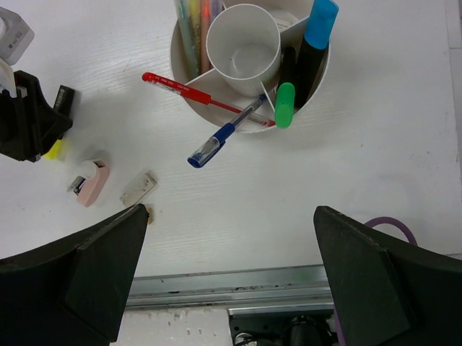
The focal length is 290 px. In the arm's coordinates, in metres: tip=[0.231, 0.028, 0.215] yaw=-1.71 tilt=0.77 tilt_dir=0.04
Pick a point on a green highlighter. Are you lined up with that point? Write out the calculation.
Green highlighter: pixel (286, 88)
Spot straight below the gripper: (260, 170)
Gap right in the image ≈ 0.030 m
Gap up in the image ≈ 0.082 m
Image right, in the arm's axes = (cos(yaw), sin(yaw)) = (cos(-1.71), sin(-1.71)) = (-0.139, -0.990)
Image up, in the arm's axes = (-sin(yaw), cos(yaw)) = (0.990, -0.139)
Move = gap right × image right + gap up × image up = 0.030 × (-0.139, -0.990) + 0.082 × (0.990, -0.139) = (0.077, -0.041) m
Target = tip + move = (0.231, 0.028) + (0.077, -0.041) = (0.308, -0.013) m
Length of the move = √(0.077² + (-0.041)²) = 0.087 m
Lined up (within 0.02 m)? 0.087 ≥ 0.02, so no
